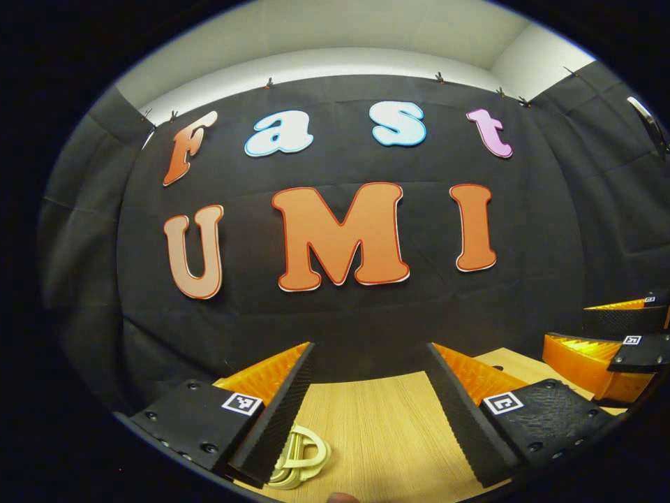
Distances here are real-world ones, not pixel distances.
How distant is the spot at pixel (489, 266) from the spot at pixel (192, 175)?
115.7 cm
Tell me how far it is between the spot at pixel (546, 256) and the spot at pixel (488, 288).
31.5 cm
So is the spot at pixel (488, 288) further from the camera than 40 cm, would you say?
yep
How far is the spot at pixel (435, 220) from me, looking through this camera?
64.2 cm
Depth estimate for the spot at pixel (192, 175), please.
69.0 cm
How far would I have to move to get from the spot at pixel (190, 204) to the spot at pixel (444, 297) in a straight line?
96.8 cm
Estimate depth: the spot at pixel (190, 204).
68.6 cm
